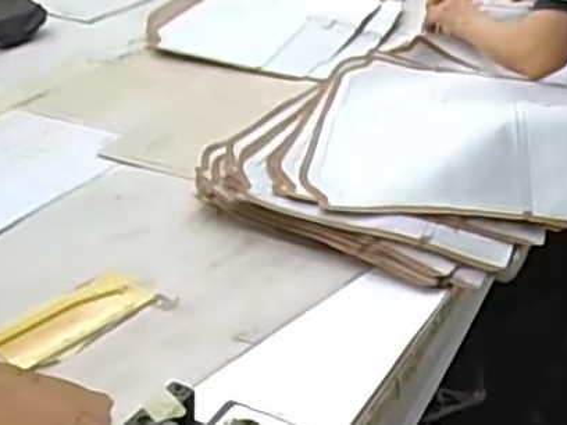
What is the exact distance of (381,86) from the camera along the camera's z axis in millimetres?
1070

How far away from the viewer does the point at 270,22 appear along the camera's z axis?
1.444m

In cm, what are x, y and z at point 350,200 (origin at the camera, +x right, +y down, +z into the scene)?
(6.9, -1.2, 82.0)

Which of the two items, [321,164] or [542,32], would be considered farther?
[542,32]

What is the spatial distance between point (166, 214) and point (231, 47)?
546 mm

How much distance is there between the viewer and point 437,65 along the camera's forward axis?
1.171 metres

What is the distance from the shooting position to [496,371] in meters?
1.658

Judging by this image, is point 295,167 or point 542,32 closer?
point 295,167

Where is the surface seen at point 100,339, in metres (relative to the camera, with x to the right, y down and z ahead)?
(-0.158, 0.110, 0.687)

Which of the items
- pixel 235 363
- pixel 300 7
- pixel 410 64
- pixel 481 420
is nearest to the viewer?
pixel 235 363

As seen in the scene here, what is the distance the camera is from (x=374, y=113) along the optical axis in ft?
3.233

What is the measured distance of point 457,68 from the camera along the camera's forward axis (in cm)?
117.9

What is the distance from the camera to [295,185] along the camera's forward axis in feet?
2.798

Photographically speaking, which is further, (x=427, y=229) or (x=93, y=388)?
(x=427, y=229)

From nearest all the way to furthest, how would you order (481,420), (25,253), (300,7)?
(25,253) < (300,7) < (481,420)

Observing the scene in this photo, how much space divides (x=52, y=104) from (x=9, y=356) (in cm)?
57.0

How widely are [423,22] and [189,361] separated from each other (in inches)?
39.27

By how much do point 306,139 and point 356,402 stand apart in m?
0.409

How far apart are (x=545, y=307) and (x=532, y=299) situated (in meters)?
0.028

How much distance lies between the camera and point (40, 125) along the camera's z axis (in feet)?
3.514

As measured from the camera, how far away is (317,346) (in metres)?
0.663

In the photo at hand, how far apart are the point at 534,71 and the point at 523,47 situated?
3.7 cm

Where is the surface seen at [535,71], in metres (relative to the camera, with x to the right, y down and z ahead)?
(0.352, -0.197, 1.128)
